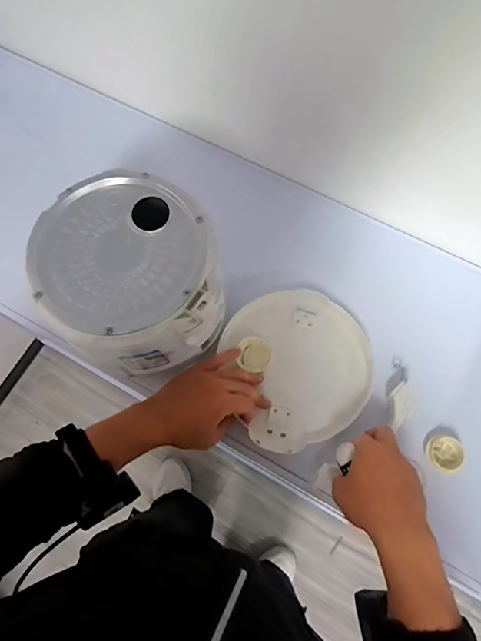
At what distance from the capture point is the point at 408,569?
1.291ft

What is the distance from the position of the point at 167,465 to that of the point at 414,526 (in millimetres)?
1193

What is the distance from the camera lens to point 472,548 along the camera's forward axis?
1.823ft

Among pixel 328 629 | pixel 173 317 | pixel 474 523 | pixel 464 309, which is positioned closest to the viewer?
pixel 173 317

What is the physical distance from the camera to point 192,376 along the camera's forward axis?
21.53 inches

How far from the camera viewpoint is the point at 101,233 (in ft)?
1.613

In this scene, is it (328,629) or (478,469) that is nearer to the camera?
(478,469)

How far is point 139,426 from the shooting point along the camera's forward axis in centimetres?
51.5

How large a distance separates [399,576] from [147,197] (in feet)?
1.463

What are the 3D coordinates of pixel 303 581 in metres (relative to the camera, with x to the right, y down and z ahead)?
(0.195, 0.804, 1.383)

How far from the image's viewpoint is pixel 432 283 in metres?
0.635

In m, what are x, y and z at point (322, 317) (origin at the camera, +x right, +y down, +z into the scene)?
(0.116, -0.004, 0.635)

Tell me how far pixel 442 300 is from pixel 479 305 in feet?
0.154

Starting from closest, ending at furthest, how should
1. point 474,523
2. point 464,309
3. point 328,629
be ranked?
point 474,523 < point 464,309 < point 328,629

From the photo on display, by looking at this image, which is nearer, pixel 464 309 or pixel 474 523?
pixel 474 523

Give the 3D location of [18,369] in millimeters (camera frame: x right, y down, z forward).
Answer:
(-800, 176, 1619)

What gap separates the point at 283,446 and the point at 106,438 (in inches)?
8.53

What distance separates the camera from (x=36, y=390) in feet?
5.545

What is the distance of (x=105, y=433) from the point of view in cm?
49.8

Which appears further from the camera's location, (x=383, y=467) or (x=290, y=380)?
(x=290, y=380)

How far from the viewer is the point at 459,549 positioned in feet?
1.847

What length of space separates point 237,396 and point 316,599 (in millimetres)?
1128

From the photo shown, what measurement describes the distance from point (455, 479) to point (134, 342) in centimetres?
44.4
